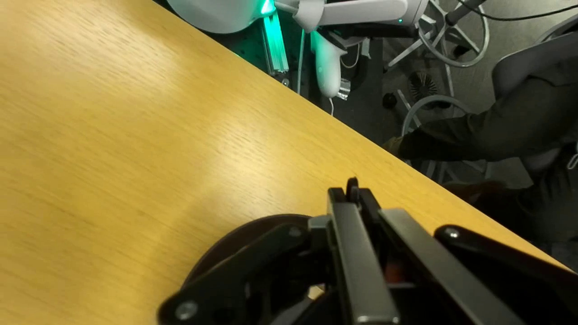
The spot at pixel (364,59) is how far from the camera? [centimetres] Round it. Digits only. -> 60
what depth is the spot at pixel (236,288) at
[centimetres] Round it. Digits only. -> 9
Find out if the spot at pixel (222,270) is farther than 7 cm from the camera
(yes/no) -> Yes.
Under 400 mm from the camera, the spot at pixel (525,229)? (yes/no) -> No.
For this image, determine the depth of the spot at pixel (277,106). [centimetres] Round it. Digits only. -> 34
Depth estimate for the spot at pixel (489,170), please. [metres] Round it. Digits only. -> 1.56
